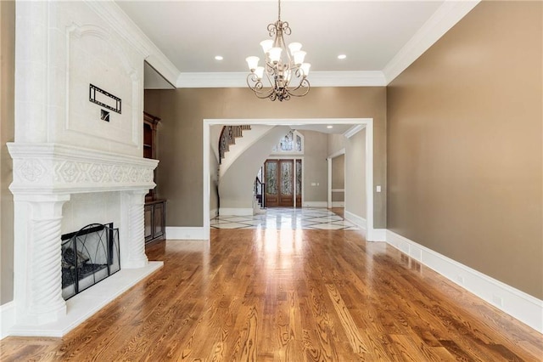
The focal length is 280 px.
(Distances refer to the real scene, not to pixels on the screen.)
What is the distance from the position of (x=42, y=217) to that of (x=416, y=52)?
495 cm

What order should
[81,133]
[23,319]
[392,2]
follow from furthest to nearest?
[392,2], [81,133], [23,319]

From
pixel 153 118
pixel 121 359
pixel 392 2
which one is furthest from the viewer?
pixel 153 118

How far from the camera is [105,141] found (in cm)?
315

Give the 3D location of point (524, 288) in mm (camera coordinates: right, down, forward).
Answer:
(2106, 892, 2344)

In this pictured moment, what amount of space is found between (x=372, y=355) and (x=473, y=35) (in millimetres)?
3241

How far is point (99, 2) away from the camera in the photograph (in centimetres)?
307

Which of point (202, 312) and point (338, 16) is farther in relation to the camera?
point (338, 16)

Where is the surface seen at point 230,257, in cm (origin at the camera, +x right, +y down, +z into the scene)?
(-64, 118, 440)

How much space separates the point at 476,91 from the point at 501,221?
1.34m

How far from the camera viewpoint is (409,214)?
177 inches

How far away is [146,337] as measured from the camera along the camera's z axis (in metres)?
2.14

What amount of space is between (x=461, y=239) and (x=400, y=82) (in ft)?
9.38

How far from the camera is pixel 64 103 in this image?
254 centimetres

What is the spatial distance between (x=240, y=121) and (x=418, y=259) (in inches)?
155

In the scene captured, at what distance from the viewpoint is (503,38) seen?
256 cm

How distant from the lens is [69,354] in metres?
1.93

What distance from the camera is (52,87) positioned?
2.40 metres

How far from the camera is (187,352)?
1.95 meters

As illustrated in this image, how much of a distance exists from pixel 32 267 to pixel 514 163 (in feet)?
13.4

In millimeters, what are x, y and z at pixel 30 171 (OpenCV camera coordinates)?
(-1866, -75, 2180)

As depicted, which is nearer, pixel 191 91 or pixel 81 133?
pixel 81 133

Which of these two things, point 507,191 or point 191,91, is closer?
point 507,191
